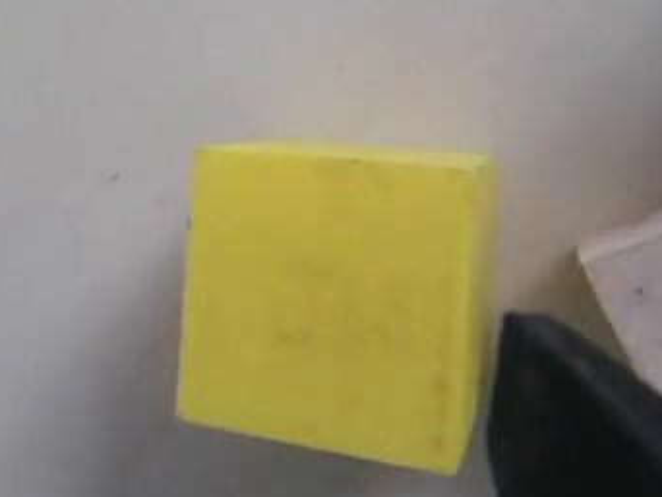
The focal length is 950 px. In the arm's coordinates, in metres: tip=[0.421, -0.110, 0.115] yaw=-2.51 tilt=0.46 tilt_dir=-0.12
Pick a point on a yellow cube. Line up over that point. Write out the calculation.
Yellow cube: pixel (339, 260)
Where the gripper would land: (340, 269)
Gap right in the image ≈ 0.000 m
Gap up in the image ≈ 0.002 m
Image right, in the arm's axes = (cos(yaw), sin(yaw)) = (cos(-2.51), sin(-2.51)) = (-0.807, -0.590)
Image up, in the arm's axes = (-sin(yaw), cos(yaw)) = (0.590, -0.807)
Move = gap right · image right + gap up · image up = 0.000 · (-0.807, -0.590) + 0.002 · (0.590, -0.807) = (0.001, -0.002) m
Target = tip + move = (0.421, -0.110) + (0.001, -0.002) = (0.422, -0.112) m
Distance to move = √(0.001² + (-0.002)²) = 0.002 m
Lined up before the move (within 0.02 m)? 0.002 < 0.02, so yes
